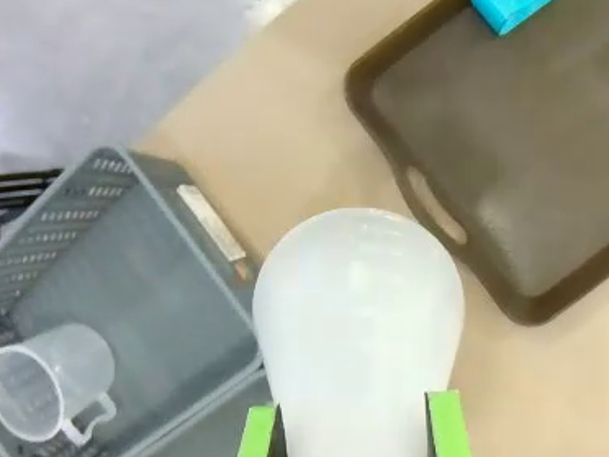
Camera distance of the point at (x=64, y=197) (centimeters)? 49.7
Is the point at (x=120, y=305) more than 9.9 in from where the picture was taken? Yes.
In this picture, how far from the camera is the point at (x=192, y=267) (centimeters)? 58.4
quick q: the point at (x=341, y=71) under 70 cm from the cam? Yes.
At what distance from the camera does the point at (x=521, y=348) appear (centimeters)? 53.2
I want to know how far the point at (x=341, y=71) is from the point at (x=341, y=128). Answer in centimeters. 5.4
